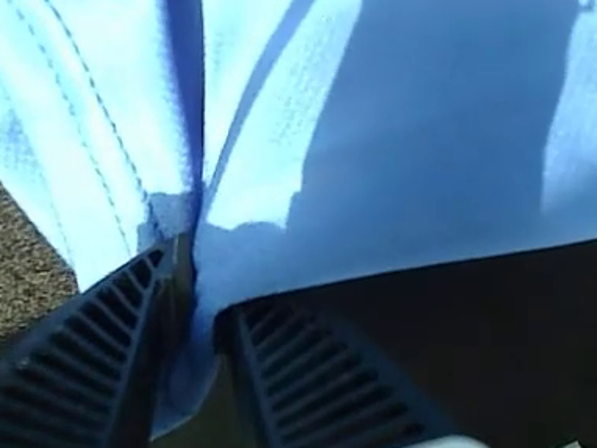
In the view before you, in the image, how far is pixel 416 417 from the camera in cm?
9.2

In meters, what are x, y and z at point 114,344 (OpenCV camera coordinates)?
(-0.026, 0.017, 0.103)

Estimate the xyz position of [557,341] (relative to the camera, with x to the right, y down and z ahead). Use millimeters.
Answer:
(69, 31, 198)

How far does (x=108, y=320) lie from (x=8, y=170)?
0.127ft

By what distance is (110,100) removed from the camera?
12.0 centimetres

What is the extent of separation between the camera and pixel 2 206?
0.14 meters

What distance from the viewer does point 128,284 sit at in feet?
0.38

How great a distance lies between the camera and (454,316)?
0.19 meters

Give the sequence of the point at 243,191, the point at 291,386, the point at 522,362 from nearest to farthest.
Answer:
the point at 291,386
the point at 243,191
the point at 522,362

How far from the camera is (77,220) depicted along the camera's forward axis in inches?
5.18

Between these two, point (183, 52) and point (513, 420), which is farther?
point (513, 420)

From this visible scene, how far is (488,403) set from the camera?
0.21 meters

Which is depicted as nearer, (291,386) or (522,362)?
(291,386)

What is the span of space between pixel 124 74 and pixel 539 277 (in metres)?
0.12

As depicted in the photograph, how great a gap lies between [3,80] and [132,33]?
0.076 feet

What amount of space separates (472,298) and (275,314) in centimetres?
8.4

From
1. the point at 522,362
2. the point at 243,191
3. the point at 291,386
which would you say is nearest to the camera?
the point at 291,386

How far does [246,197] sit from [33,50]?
46 mm

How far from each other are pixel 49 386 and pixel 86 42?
0.181 ft

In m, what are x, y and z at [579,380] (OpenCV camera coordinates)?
(0.078, 0.043, 0.210)

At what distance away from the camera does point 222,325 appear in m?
0.12

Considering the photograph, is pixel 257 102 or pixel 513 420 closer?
pixel 257 102

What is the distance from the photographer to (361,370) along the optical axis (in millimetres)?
100
